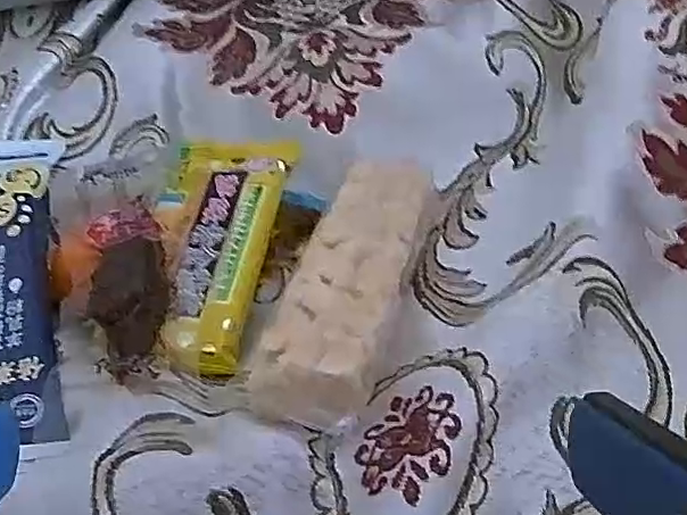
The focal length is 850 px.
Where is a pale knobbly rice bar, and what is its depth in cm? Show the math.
Location: (341, 300)
Edges: (294, 268), (399, 323)
Apparent span = sqrt((399 - 294)^2 + (323 - 268)^2) = 119 px
Real span ≈ 4.1 cm
Distance = focal length * real span / apparent span = 850 * 4.1 / 119 = 29.3 cm
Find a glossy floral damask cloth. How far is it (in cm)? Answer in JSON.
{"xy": [683, 118], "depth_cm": 31.7}
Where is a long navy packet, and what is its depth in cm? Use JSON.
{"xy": [6, 312], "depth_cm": 29.2}
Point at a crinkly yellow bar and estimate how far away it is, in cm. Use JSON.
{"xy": [230, 255], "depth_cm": 31.3}
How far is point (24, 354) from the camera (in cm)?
27.8
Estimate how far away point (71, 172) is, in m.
0.37
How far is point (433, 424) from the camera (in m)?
0.23
